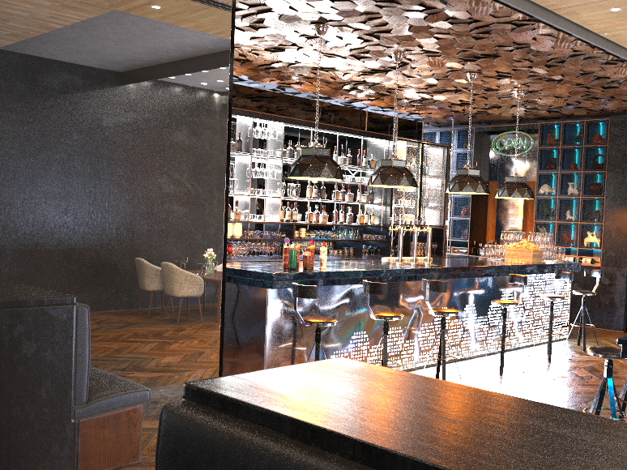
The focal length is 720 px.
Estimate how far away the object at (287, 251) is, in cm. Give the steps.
Endpoints: (287, 237), (287, 270)
Physical size ≈ 33.5 cm
Apparent size = 270 - 237 = 33 px
Depth = focal length · physical size / apparent size = 720 · 33.5 / 33 = 730.9 cm
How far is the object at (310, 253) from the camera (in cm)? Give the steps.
Endpoints: (310, 240), (308, 270)
Physical size ≈ 30.4 cm
Apparent size = √((310 - 308)² + (270 - 240)²) = 30 px
Depth = focal length · physical size / apparent size = 720 · 30.4 / 30 = 729.6 cm
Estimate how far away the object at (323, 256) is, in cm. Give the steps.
Endpoints: (323, 242), (323, 269)
Physical size ≈ 27.4 cm
Apparent size = 269 - 242 = 27 px
Depth = focal length · physical size / apparent size = 720 · 27.4 / 27 = 730.7 cm
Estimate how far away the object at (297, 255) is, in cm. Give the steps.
Endpoints: (298, 242), (294, 268)
Physical size ≈ 26.0 cm
Apparent size = √((298 - 294)² + (268 - 242)²) = 26 px
Depth = focal length · physical size / apparent size = 720 · 26.0 / 26 = 720.0 cm
